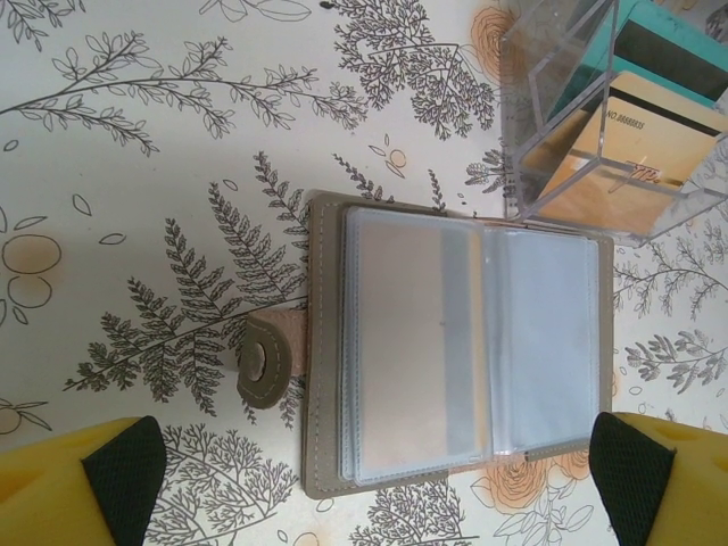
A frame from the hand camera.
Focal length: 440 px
Q: Nearest to the fingers out of the teal card located at <654, 23> and the card holder located at <455, 354>?
A: The card holder.
Q: To aim at the gold card located at <637, 149>, where should the TCP go, across and up or down?
A: 118 millimeters right and 36 millimeters up to line up with the gold card located at <637, 149>.
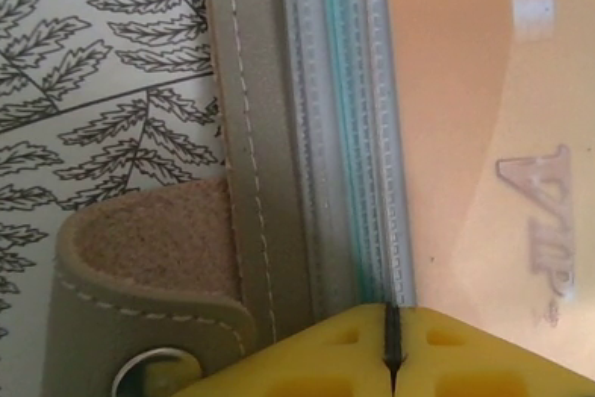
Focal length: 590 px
Q: To aim at the card holder located at <252, 105>, where should the TCP go, across and up or down?
A: 21 millimeters left and 36 millimeters up to line up with the card holder located at <252, 105>.
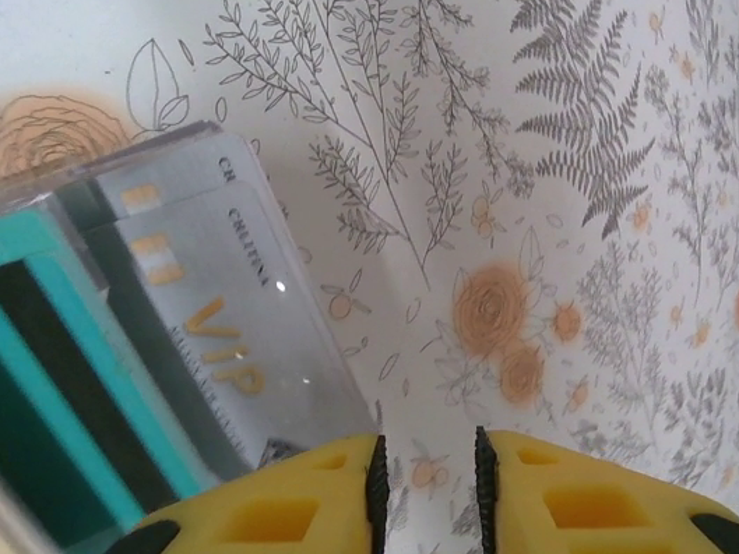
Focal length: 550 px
Q: To aim at the silver card located at <214, 320>, where should the TCP go, across and up or down?
A: 48 millimeters left and 6 millimeters up to line up with the silver card located at <214, 320>.
